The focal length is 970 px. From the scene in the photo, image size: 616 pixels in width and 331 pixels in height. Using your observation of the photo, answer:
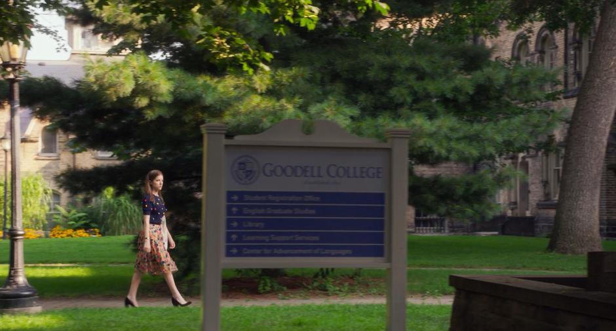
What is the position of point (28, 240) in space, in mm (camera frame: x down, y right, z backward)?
(2557, -9565, -33312)

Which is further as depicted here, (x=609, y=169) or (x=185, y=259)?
(x=185, y=259)

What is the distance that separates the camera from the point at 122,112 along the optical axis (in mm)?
14312

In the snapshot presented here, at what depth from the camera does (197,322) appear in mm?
10227

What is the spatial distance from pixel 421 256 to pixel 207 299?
16548mm

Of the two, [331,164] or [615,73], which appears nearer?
[331,164]

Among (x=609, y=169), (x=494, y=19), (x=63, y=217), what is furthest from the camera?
(x=63, y=217)

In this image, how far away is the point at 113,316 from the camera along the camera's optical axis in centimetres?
1088

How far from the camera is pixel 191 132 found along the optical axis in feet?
45.0

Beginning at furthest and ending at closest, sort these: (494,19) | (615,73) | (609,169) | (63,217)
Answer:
(63,217) → (494,19) → (615,73) → (609,169)

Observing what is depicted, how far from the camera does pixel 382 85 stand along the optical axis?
1423cm

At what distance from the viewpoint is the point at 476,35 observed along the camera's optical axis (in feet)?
89.9

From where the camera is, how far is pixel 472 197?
15250 mm

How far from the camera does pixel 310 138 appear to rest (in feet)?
22.9

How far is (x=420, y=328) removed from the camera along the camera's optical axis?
9.67 metres

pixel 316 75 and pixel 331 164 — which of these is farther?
pixel 316 75

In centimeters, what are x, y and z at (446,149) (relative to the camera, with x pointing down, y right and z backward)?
(-23, 191, -1343)

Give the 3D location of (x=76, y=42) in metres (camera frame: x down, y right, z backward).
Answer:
(-8.87, -16.67, -70.06)

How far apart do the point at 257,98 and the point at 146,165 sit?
2.91 metres

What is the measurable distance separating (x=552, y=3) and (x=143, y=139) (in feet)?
44.5

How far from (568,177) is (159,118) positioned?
13239 millimetres

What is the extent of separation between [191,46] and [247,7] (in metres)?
3.05

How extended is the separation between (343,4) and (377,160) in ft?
21.5
